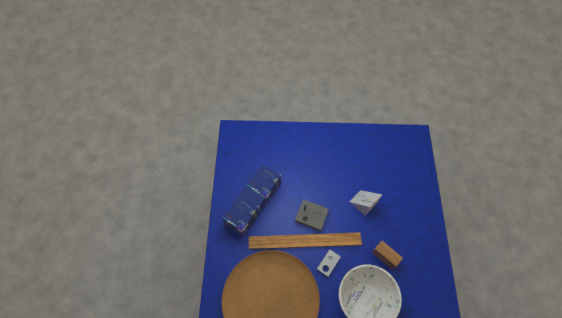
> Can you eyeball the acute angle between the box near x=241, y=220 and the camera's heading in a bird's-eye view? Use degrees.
About 32°.
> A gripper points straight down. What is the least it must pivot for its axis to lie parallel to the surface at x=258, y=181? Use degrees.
About 90°.
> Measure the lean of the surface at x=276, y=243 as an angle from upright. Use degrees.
About 90°.
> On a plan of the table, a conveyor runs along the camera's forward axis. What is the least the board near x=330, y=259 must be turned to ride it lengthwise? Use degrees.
About 34°.
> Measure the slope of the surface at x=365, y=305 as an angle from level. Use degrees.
About 0°.
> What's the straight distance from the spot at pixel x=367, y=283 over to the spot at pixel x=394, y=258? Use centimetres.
About 9.1 centimeters.
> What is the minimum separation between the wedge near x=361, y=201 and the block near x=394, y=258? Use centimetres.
About 8.2 centimeters.
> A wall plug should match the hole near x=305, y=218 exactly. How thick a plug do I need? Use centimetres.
About 1.3 centimeters.
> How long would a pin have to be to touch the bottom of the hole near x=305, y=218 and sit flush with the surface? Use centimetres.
About 1.0 centimeters.
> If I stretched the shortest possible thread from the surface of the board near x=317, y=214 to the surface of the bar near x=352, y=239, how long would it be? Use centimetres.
About 0.8 centimeters.
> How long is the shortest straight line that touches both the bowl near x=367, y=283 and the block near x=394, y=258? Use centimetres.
About 3.3 centimeters.
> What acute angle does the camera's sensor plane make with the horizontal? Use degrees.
About 27°.
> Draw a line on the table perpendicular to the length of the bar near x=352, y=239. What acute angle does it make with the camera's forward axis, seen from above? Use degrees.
About 2°.
